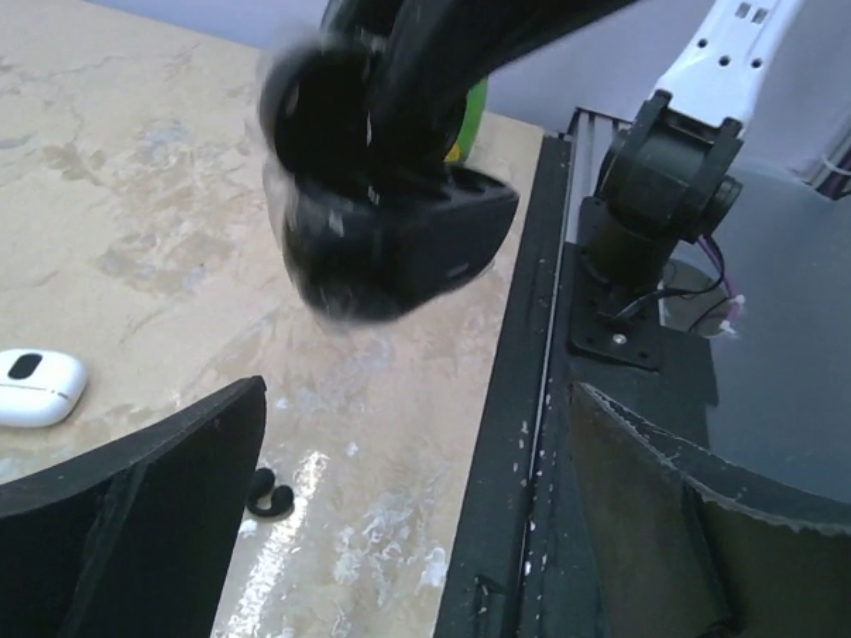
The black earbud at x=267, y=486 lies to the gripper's left.
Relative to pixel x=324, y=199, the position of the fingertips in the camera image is lower.
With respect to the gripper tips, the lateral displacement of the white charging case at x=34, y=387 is 21cm left.
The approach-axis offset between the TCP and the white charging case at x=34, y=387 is 8cm.
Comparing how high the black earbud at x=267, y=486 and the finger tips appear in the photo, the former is lower.
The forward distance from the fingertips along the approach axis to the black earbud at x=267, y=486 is 4cm.
